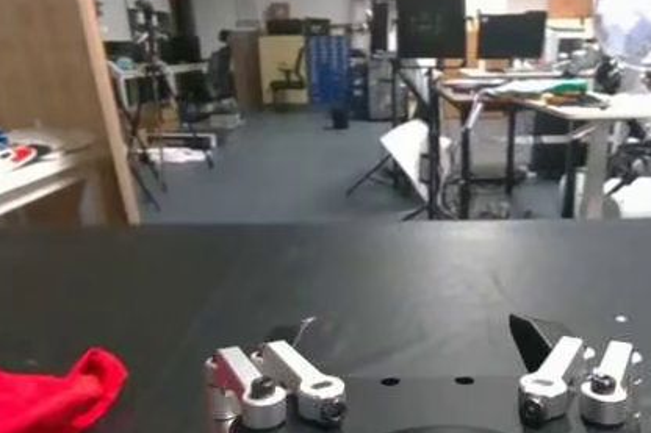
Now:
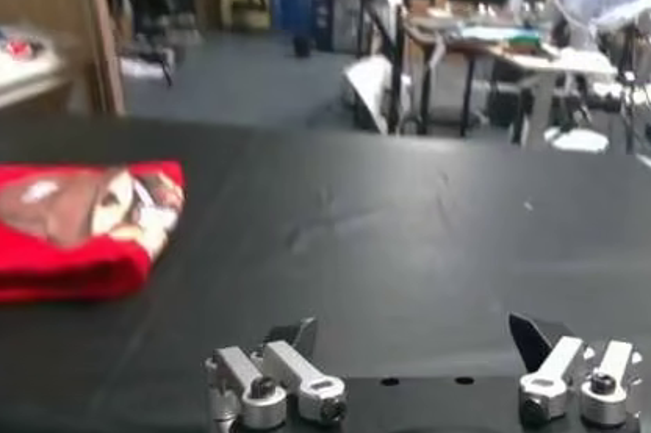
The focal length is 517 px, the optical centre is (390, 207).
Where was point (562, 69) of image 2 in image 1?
[616, 116]
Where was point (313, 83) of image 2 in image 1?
[351, 153]
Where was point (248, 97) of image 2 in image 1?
[287, 173]
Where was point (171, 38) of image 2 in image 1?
[214, 123]
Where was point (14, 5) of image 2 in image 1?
[30, 109]
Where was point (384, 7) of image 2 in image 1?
[416, 71]
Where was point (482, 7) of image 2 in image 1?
[517, 61]
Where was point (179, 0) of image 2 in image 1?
[221, 87]
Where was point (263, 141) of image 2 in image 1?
[261, 245]
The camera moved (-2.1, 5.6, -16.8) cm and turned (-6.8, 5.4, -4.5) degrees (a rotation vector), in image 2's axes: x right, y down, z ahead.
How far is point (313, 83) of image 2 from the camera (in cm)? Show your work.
In image 1: (351, 153)
Lens distortion: small
Without the rotation = (351, 153) rotated by (6.8, -5.4, 4.5) degrees = (307, 84)
Shift in x = 307 - 313 = -6 px, too small to triangulate
Depth ≈ 483.7 cm
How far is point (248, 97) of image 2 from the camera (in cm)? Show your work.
In image 1: (287, 173)
Lens distortion: small
Without the rotation = (287, 173) rotated by (6.8, -5.4, 4.5) degrees = (239, 99)
Shift in x = 239 - 248 = -9 px, too small to triangulate
Depth ≈ 417.0 cm
